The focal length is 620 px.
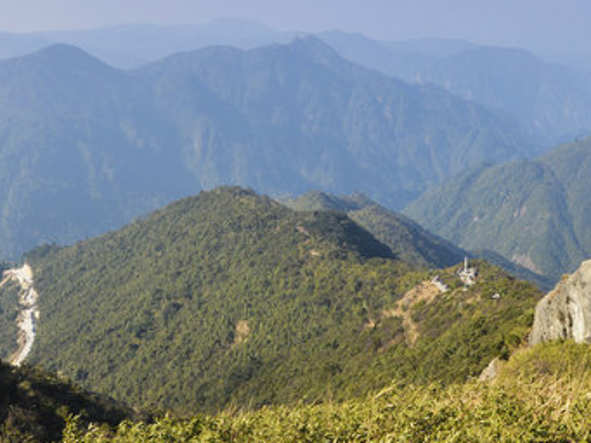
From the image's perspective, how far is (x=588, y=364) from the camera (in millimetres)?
20278

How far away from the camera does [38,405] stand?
43.4 m

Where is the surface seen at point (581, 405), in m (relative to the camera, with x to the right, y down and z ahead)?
(3.50, 2.25, 7.14)

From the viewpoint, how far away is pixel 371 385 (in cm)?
5010

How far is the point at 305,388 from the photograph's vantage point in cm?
7353

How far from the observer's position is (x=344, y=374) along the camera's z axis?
7319 centimetres

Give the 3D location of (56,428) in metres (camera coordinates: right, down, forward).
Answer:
(-12.03, 11.06, 39.32)

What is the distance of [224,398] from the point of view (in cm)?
8601

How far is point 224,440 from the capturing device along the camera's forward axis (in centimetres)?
1038

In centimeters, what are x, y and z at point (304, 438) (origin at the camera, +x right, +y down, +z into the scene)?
(28, 290, 889)

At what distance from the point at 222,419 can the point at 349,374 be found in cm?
6165

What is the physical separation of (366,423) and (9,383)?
4166cm

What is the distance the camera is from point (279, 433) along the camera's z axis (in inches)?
371

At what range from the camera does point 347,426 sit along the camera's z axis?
9015mm
